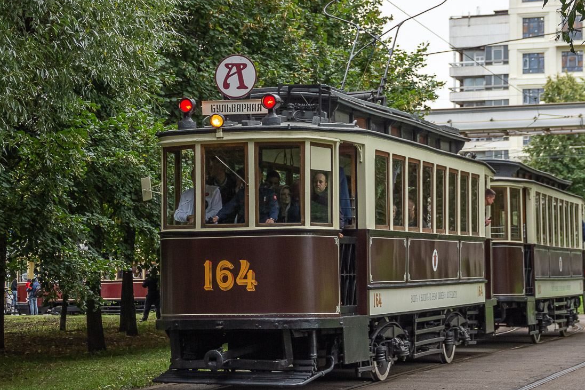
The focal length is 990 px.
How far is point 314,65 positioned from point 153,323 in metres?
10.7

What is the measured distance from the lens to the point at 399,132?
13491 millimetres

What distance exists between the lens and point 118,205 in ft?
52.2

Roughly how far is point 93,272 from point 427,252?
4880 millimetres

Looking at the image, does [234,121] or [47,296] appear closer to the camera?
[234,121]

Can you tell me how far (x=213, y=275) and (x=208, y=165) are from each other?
1.21 m

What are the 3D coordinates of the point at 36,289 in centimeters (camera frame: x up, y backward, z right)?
(-345, -3656, -936)

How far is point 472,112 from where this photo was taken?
35.8 meters

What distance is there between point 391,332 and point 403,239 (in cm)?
118

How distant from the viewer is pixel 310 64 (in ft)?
70.8

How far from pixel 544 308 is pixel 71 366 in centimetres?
969

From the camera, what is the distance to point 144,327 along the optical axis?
26.0 metres

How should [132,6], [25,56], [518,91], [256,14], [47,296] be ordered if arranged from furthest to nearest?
[518,91], [256,14], [47,296], [132,6], [25,56]

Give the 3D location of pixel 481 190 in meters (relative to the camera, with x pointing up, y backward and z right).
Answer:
(0.08, -15.99, 3.07)

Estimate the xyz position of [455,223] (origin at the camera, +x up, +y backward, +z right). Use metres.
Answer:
(-0.43, -14.61, 2.40)

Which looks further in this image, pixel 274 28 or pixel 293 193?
pixel 274 28

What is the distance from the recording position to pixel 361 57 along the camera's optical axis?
80.6 feet

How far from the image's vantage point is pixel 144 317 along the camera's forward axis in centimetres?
2894

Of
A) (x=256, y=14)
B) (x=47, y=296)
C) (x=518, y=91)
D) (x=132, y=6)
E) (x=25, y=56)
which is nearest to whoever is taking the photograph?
(x=25, y=56)

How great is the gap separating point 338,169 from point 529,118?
2509 centimetres

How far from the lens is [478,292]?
1587 centimetres

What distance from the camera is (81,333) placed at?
24203 millimetres

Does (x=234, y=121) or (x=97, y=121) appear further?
(x=97, y=121)
